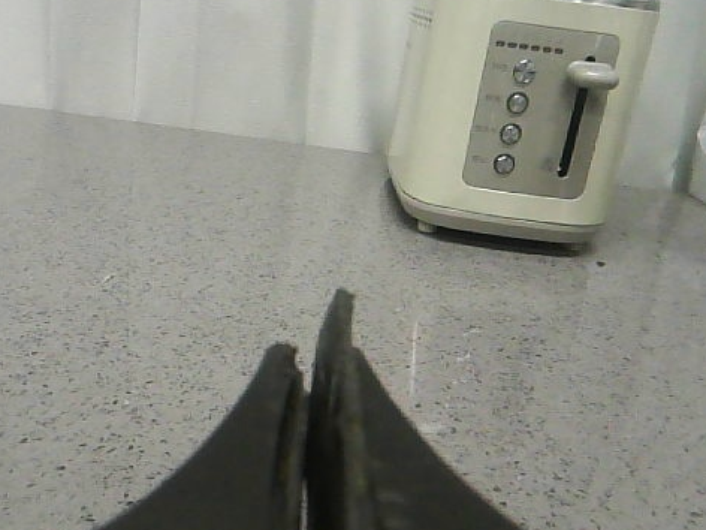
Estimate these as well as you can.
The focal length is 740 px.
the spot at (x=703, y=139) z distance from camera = 73.6 cm.
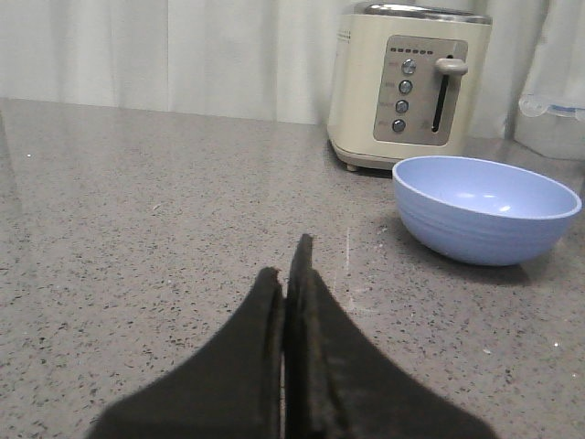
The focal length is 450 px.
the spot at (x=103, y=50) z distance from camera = 71.3 cm.
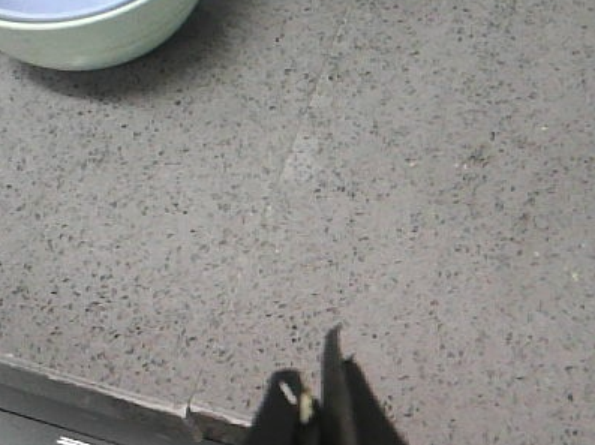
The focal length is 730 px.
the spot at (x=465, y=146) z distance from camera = 32.9 cm.
